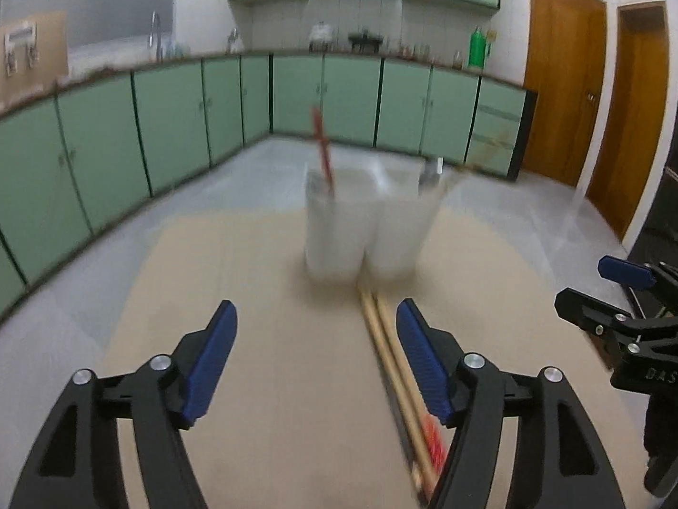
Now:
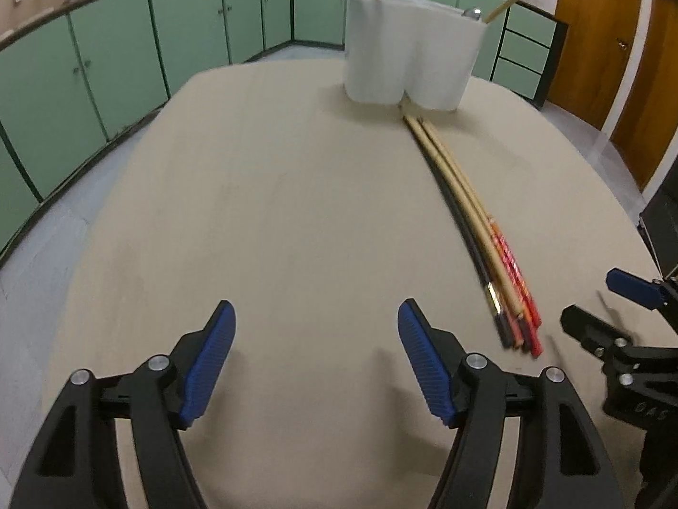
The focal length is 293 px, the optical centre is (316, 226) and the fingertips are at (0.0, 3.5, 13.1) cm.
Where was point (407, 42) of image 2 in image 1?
[363, 223]
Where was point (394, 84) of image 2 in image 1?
[352, 258]
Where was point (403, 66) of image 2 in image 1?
[360, 239]
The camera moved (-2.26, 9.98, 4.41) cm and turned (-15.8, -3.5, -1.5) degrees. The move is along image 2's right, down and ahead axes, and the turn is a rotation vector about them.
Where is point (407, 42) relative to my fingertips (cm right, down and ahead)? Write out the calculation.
Same point in image 1: (363, 223)
Lens distortion: too large to triangulate
Depth: about 23.5 cm
Right of the camera: about 8.9 cm
Down from the camera: about -18.1 cm
From the fingertips = (right, down, depth) - fingertips = (8.9, -18.1, 23.5) - (0.0, 3.5, 13.1) = (8.9, -21.6, 10.4) cm
Is that point where the fingertips would close? no
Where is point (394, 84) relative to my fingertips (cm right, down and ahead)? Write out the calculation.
Same point in image 1: (352, 258)
Lens distortion: too large to triangulate
Depth: about 27.9 cm
Right of the camera: about 8.4 cm
Down from the camera: about -15.3 cm
From the fingertips = (right, down, depth) - fingertips = (8.4, -15.3, 27.9) - (0.0, 3.5, 13.1) = (8.4, -18.8, 14.8) cm
Is that point where the fingertips would close? no
